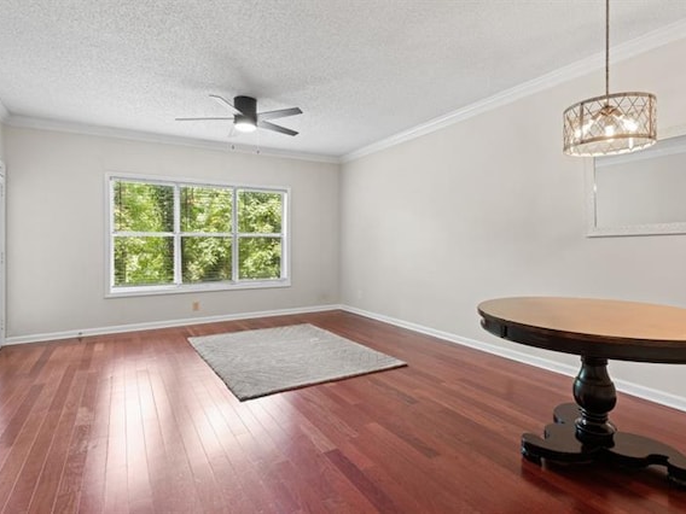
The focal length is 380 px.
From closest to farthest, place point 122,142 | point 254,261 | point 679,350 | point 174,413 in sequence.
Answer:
point 679,350
point 174,413
point 122,142
point 254,261

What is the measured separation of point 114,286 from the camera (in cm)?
522

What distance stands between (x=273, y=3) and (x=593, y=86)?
2574 millimetres

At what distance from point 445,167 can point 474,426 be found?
3.07 m

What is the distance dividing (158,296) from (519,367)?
464 centimetres

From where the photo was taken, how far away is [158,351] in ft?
13.9

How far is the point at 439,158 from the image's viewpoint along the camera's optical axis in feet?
15.1

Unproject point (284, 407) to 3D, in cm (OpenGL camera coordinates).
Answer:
(-41, -108, -274)

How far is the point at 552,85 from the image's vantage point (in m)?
3.32

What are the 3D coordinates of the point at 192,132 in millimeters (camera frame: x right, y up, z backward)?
(-1985, 1659, -5137)

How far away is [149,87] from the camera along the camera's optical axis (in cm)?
369

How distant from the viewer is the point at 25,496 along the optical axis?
5.94 ft

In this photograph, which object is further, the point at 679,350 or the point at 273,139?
the point at 273,139

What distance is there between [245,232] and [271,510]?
4.85m

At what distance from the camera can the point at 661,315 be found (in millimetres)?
1828

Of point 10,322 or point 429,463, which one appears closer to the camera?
point 429,463

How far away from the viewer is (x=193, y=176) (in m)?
5.61

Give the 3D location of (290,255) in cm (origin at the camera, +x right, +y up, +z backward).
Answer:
(-86, 3, -635)

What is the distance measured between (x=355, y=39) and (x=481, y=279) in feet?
8.65

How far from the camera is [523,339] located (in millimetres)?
1720

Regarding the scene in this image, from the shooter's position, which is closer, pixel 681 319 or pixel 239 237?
pixel 681 319

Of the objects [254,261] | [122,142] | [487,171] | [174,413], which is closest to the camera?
[174,413]

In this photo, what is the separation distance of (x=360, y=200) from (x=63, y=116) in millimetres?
3960
